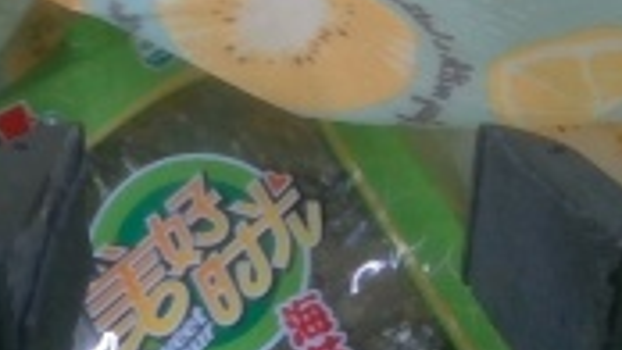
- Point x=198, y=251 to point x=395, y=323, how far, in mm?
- Just about 45 millimetres.
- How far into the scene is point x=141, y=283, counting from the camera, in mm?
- It's 173 millimetres away.
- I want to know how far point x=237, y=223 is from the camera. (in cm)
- Estimated at 18 centimetres.
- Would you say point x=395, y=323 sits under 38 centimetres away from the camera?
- yes
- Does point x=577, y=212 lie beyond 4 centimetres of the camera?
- yes
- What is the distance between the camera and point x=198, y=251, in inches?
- I'd estimate 7 inches.
